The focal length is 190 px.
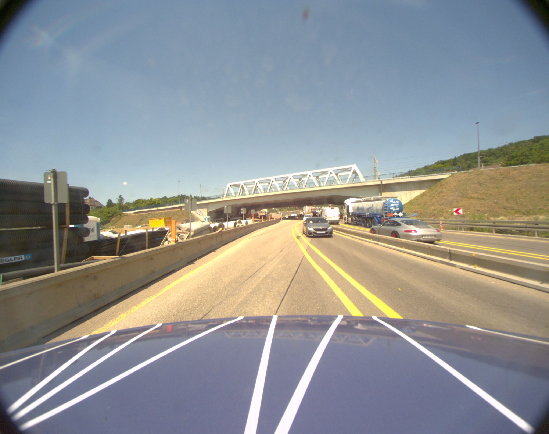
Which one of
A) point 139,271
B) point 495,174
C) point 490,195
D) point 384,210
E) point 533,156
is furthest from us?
point 533,156

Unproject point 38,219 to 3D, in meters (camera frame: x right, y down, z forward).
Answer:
(-6.86, 0.00, 5.58)

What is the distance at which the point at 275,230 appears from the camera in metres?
21.2

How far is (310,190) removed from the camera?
45.7 metres

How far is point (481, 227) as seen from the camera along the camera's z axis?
12852mm

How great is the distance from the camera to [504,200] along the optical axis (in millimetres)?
23440

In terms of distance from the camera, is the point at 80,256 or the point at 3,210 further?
the point at 80,256

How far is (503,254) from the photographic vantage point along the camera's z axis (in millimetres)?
7377

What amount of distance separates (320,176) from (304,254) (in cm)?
6794

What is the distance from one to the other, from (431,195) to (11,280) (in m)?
40.4

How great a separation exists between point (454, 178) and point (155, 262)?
4171cm

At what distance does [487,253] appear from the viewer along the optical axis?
7544mm

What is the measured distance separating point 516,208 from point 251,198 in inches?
1888

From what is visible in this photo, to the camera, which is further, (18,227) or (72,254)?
(72,254)

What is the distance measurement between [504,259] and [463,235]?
8250 mm

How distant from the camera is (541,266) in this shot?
224 inches

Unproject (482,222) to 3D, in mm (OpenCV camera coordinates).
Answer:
(13917, 236, 12980)

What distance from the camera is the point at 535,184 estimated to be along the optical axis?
2463cm

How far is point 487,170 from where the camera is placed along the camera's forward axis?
3014 centimetres

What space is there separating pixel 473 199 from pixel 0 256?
38397mm

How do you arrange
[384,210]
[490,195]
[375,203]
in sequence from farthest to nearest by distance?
[490,195] > [375,203] > [384,210]

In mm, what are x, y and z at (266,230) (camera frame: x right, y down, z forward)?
(-984, 1280, 21920)

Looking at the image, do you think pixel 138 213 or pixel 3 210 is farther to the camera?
pixel 138 213
